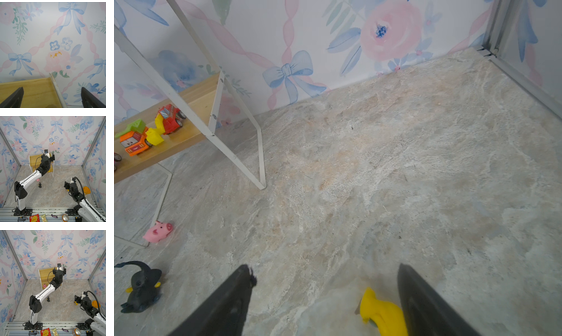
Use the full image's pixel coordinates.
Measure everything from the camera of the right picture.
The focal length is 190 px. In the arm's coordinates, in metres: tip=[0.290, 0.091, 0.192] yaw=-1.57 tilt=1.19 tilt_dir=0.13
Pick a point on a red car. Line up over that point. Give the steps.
Red car: pixel (170, 117)
Going straight down, the gripper lands at: (363, 307)
Offset right in the picture ≈ -0.241 m
Offset up in the picture ≈ 0.220 m
Picture right, in the arm's axes = (cos(yaw), sin(yaw)) = (cos(-1.57), sin(-1.57)) = (0.001, -1.000)
Picture up, in the arm's axes = (-sin(yaw), cos(yaw)) = (1.000, 0.001)
Move = offset right · picture right + offset up · picture up = -0.241 · (0.001, -1.000) + 0.220 · (1.000, 0.001) = (0.220, 0.241) m
Goal = tip + move = (0.290, 0.091) + (0.220, 0.241) = (0.510, 0.332) m
Length of the move = √(0.220² + 0.241²) = 0.326 m
Lined up before moving (within 0.02 m)? 0.326 ≥ 0.02, so no
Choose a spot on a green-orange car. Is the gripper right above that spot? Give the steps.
Green-orange car: pixel (135, 137)
Going straight down, the gripper lands at: (363, 307)
Offset right in the picture ≈ -0.287 m
Offset up in the picture ≈ 0.191 m
Picture right, in the arm's axes = (cos(yaw), sin(yaw)) = (cos(-1.57), sin(-1.57)) = (0.001, -1.000)
Picture up, in the arm's axes = (-sin(yaw), cos(yaw)) = (1.000, 0.001)
Move = offset right · picture right + offset up · picture up = -0.287 · (0.001, -1.000) + 0.191 · (1.000, 0.001) = (0.191, 0.287) m
Goal = tip + move = (0.290, 0.091) + (0.191, 0.287) = (0.481, 0.378) m
Length of the move = √(0.191² + 0.287²) = 0.345 m
Lined up (within 0.02 m)? 0.345 ≥ 0.02, so no
